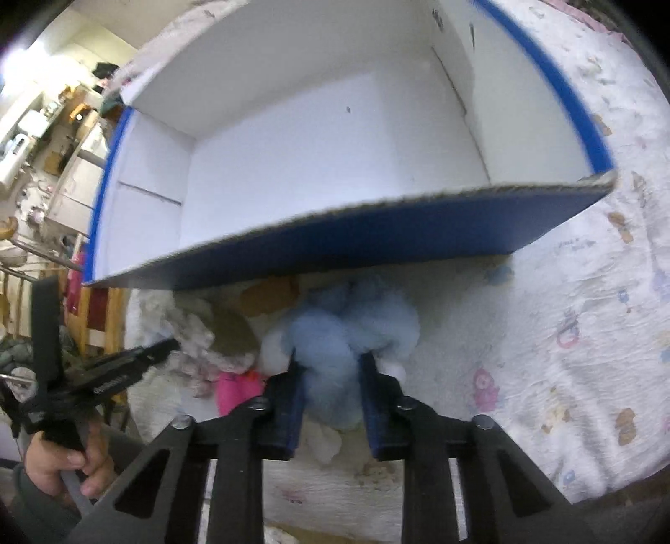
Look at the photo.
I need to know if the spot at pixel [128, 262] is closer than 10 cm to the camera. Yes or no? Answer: No.
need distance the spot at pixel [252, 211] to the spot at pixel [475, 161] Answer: 18.9 cm.
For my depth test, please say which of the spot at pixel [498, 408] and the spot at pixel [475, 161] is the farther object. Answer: The spot at pixel [475, 161].
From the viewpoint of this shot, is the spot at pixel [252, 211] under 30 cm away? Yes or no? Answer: Yes.
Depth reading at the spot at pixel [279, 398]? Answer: 8.6 cm.
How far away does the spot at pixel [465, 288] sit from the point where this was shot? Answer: 14.4 cm.
